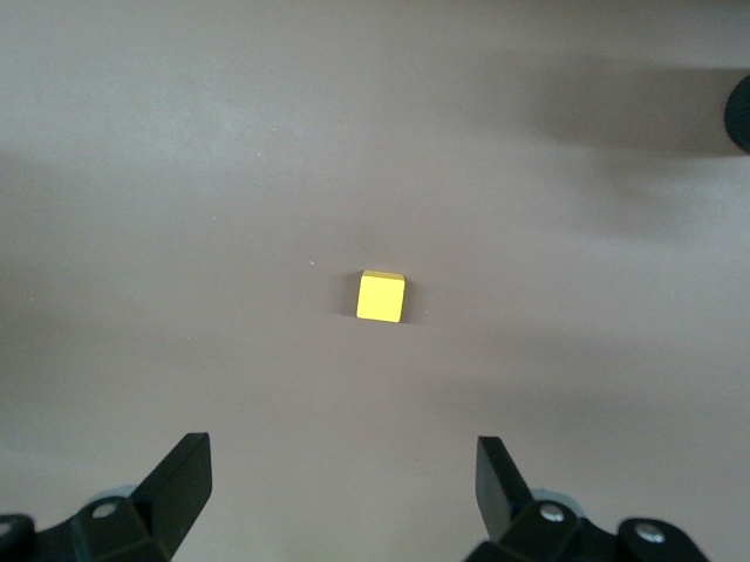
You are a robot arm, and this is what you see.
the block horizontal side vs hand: Right.
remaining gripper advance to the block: 354 mm.
